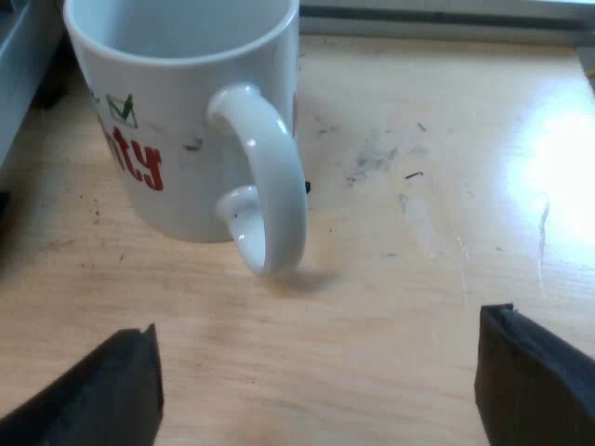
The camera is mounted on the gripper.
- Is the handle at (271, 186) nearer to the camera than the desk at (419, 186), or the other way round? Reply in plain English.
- Between the desk at (419, 186) and the handle at (271, 186), the one closer to the camera is the handle.
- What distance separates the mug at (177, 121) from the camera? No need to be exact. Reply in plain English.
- Looking through the camera, the mug at (177, 121) is about 20 cm away.
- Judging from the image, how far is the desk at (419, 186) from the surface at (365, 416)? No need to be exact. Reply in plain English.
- The segment joining the desk at (419, 186) and the surface at (365, 416) has a length of 12 cm.
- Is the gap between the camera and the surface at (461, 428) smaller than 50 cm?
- yes
